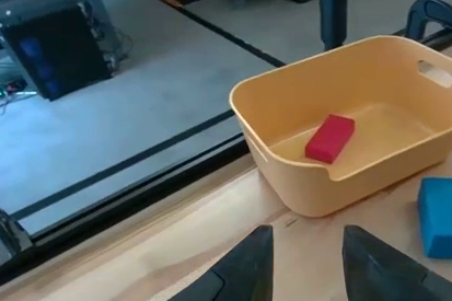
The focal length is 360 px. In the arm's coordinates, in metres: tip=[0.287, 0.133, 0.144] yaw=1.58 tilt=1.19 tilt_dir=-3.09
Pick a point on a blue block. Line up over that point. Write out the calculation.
Blue block: pixel (448, 232)
Going straight down, the gripper lands: below the image
Gap right in the image ≈ 0.098 m
Gap up in the image ≈ 0.096 m
Image right, in the arm's axes = (cos(yaw), sin(yaw)) = (cos(1.58), sin(1.58)) = (-0.009, 1.000)
Image up, in the arm's axes = (-sin(yaw), cos(yaw)) = (-1.000, -0.009)
Move = gap right × image right + gap up × image up = 0.098 × (-0.009, 1.000) + 0.096 × (-1.000, -0.009) = (-0.097, 0.097) m
Target = tip + move = (0.287, 0.133) + (-0.097, 0.097) = (0.190, 0.230) m
Length of the move = √((-0.097)² + 0.097²) = 0.137 m
Lined up before the move (within 0.02 m)? 0.137 ≥ 0.02, so no
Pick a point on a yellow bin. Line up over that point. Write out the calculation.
Yellow bin: pixel (362, 81)
Going straight down, the gripper lands: below the image
Gap right in the image ≈ 0.072 m
Gap up in the image ≈ 0.301 m
Image right, in the arm's axes = (cos(yaw), sin(yaw)) = (cos(1.58), sin(1.58)) = (-0.009, 1.000)
Image up, in the arm's axes = (-sin(yaw), cos(yaw)) = (-1.000, -0.009)
Move = gap right × image right + gap up × image up = 0.072 × (-0.009, 1.000) + 0.301 × (-1.000, -0.009) = (-0.302, 0.069) m
Target = tip + move = (0.287, 0.133) + (-0.302, 0.069) = (-0.015, 0.202) m
Length of the move = √((-0.302)² + 0.069²) = 0.310 m
Lined up before the move (within 0.02 m)? 0.310 ≥ 0.02, so no
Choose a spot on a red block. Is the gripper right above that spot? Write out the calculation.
Red block: pixel (326, 143)
Going straight down, the gripper lands: below the image
Gap right in the image ≈ 0.023 m
Gap up in the image ≈ 0.226 m
Image right, in the arm's axes = (cos(yaw), sin(yaw)) = (cos(1.58), sin(1.58)) = (-0.009, 1.000)
Image up, in the arm's axes = (-sin(yaw), cos(yaw)) = (-1.000, -0.009)
Move = gap right × image right + gap up × image up = 0.023 × (-0.009, 1.000) + 0.226 × (-1.000, -0.009) = (-0.226, 0.021) m
Target = tip + move = (0.287, 0.133) + (-0.226, 0.021) = (0.061, 0.154) m
Length of the move = √((-0.226)² + 0.021²) = 0.227 m
Lined up (within 0.02 m)? 0.227 ≥ 0.02, so no
